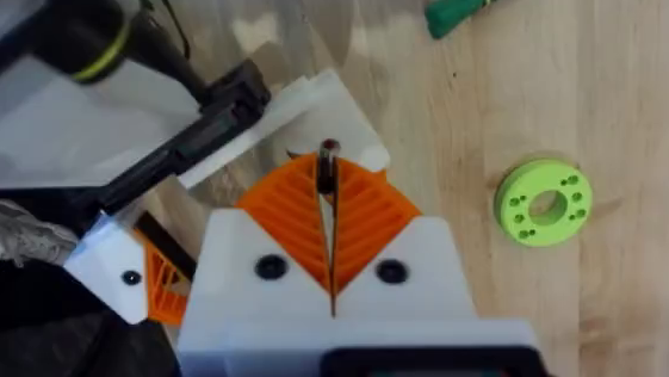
How wide do my fingers need to spread to hold the green disc? Give it in meters. around 0.087 meters
Let me check the distance from the small dark screw at (270, 269) to the green disc at (538, 228). Give it in meters. around 0.366 meters
i need the depth for the small dark screw at (270, 269)
Give it in meters. around 0.137 meters
